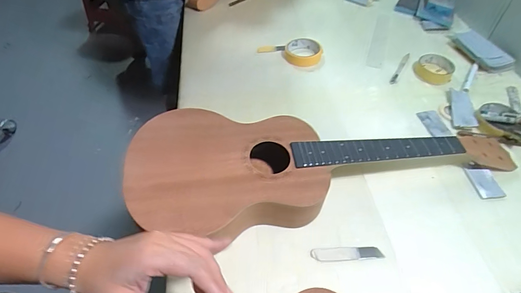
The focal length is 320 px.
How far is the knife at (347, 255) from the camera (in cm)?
46.9
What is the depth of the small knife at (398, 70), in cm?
73.3
